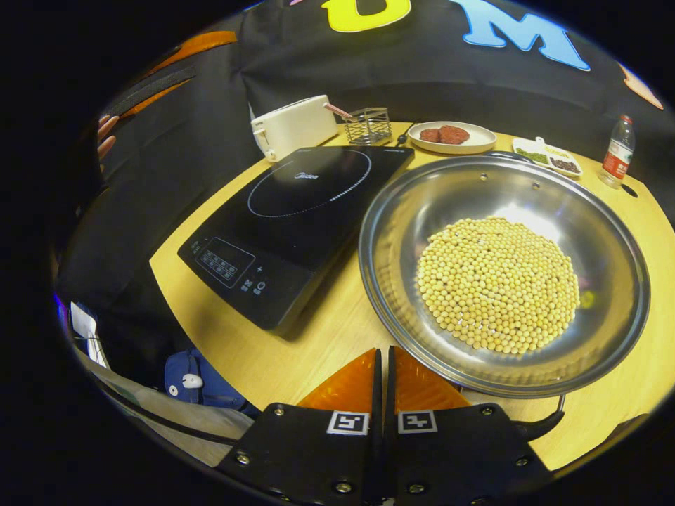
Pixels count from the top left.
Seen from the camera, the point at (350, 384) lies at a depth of 0.097 m.
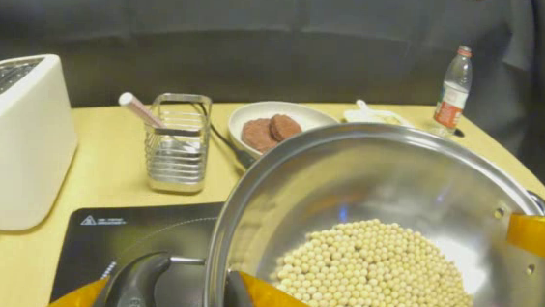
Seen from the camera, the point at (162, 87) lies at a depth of 0.577 m.
